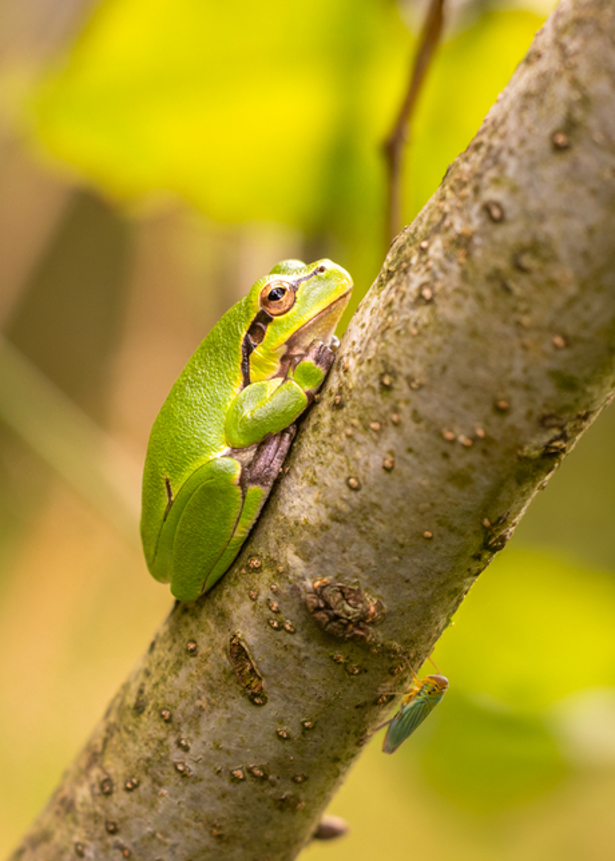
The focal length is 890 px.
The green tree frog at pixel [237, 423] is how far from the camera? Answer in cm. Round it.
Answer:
10 cm, roughly.
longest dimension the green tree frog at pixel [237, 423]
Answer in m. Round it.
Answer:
Around 0.04 m long.
